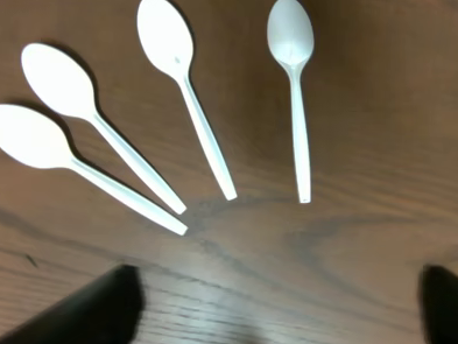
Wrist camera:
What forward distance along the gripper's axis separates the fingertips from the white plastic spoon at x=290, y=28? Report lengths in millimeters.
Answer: About 249 mm, forward only.
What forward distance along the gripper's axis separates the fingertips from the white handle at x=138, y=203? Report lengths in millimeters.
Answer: About 174 mm, forward only.
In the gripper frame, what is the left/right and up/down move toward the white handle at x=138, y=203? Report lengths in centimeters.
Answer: It's 10.7 cm left and 9.2 cm down in the gripper's frame.
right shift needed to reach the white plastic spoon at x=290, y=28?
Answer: Yes.
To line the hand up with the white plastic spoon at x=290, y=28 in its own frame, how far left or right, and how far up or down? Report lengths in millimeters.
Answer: Move 11 mm right and 27 mm up.
